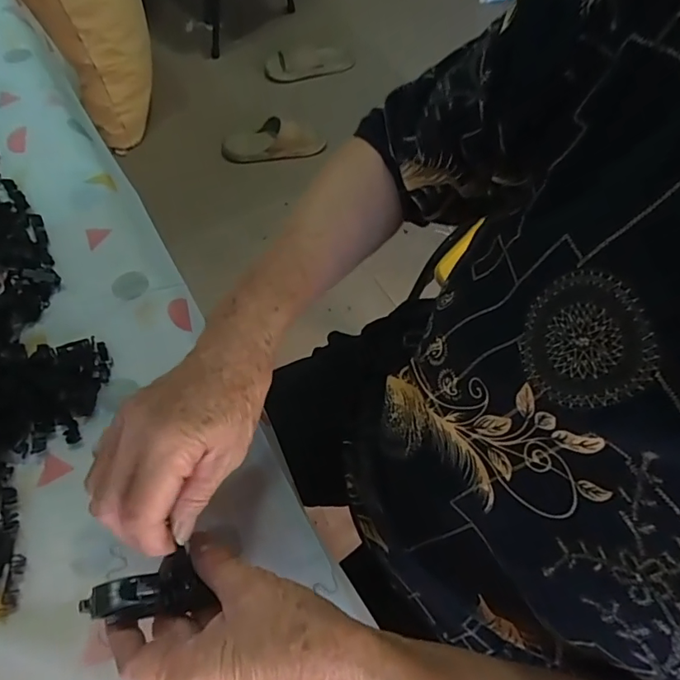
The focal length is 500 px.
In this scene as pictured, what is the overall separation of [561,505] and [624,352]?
87mm

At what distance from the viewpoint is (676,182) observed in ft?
0.675

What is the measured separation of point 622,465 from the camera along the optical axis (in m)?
0.230

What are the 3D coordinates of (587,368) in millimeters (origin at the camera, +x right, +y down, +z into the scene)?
(110, 13, 236)

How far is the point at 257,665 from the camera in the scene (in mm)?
242

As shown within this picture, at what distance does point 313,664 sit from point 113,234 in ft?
1.296

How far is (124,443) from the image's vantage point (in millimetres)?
256

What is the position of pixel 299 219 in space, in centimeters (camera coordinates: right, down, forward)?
(-3.0, -8.6, 35.6)

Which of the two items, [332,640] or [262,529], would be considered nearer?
[332,640]

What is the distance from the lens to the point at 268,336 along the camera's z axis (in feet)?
0.987

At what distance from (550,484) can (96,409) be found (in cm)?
32.5

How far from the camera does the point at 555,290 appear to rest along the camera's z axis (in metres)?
0.252

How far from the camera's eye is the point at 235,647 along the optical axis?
244 mm

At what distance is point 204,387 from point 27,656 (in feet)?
0.712

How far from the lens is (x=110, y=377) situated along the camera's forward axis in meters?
0.397

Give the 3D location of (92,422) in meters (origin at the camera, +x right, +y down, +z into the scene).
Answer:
(-0.195, 0.065, 0.378)

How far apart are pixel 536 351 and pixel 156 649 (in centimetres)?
24.8

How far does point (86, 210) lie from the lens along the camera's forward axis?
1.550 feet

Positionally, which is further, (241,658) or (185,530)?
(185,530)

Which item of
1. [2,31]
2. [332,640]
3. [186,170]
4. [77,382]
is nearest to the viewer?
[332,640]

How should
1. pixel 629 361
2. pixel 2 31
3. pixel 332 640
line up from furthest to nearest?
pixel 2 31
pixel 332 640
pixel 629 361

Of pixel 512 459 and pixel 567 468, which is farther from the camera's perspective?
pixel 512 459

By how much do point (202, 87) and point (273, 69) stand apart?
0.209m
